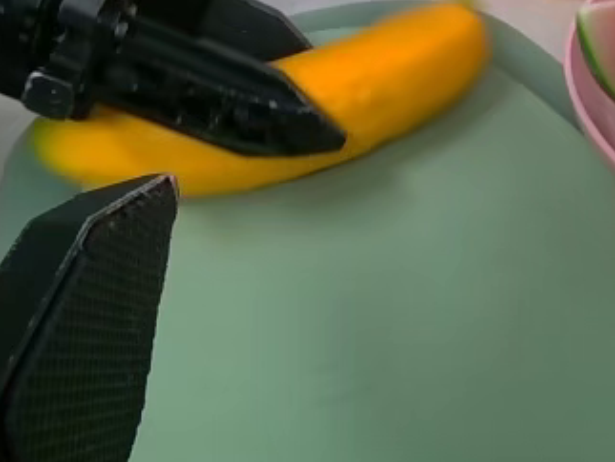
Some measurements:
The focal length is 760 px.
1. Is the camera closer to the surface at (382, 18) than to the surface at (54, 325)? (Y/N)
N.
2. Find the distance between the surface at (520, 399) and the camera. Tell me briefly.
About 19.6 cm from the camera.
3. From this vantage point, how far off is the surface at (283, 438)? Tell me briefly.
Roughly 19.8 cm.
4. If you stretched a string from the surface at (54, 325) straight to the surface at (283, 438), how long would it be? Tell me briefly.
Looks like 13.9 cm.
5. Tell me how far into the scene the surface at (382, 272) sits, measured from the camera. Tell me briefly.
Approximately 22.6 cm.
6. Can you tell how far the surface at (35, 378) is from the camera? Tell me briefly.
Roughly 6.5 cm.
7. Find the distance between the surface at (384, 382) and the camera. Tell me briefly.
Approximately 20.4 cm.
